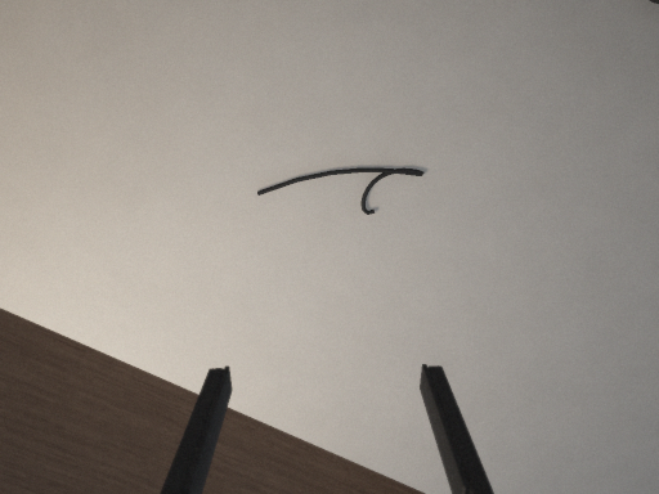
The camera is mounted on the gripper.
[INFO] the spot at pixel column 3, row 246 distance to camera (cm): 40.8
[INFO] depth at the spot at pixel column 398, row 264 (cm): 42.1
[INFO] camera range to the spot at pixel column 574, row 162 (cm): 38.0
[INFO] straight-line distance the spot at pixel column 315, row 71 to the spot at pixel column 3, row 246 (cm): 36.1
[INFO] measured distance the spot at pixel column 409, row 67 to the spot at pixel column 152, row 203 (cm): 27.2
